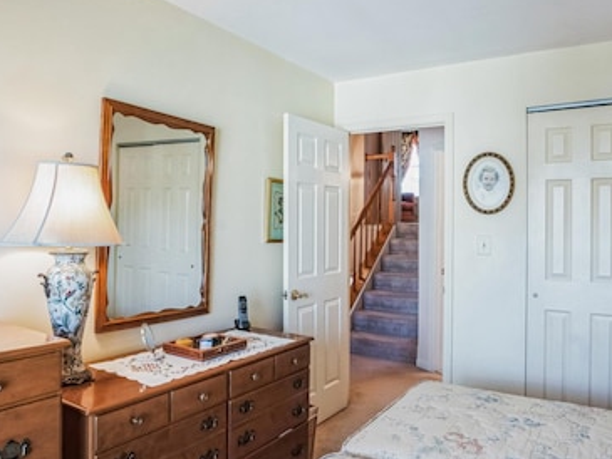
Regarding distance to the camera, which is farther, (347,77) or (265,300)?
(347,77)

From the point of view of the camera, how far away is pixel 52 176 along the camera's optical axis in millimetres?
1777

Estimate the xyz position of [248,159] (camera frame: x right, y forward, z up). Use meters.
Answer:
(-0.34, 3.03, 0.41)

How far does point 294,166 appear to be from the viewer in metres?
3.16

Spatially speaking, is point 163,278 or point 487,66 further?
point 487,66

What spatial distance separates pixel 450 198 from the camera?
3.44m

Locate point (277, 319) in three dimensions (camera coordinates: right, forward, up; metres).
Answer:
(-0.18, 3.26, -0.57)

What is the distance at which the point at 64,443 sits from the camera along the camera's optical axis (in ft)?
5.60

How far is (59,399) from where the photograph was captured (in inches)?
60.4

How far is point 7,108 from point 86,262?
635 mm

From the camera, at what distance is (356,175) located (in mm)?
7049

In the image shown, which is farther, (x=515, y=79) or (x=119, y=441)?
(x=515, y=79)

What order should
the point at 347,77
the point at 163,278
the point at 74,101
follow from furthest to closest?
the point at 347,77 > the point at 163,278 > the point at 74,101

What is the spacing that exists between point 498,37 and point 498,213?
1.07 m

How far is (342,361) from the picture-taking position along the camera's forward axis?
3753mm

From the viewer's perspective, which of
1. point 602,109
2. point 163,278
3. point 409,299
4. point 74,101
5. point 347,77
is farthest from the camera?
point 409,299

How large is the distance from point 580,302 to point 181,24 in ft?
9.00

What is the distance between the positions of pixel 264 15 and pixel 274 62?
22.1 inches

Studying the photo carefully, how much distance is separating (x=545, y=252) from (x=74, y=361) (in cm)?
267

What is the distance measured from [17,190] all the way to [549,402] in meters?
2.33

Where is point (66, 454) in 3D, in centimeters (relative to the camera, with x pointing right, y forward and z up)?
(-79, 171, -75)

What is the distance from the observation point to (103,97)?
2.20m

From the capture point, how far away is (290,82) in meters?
3.38
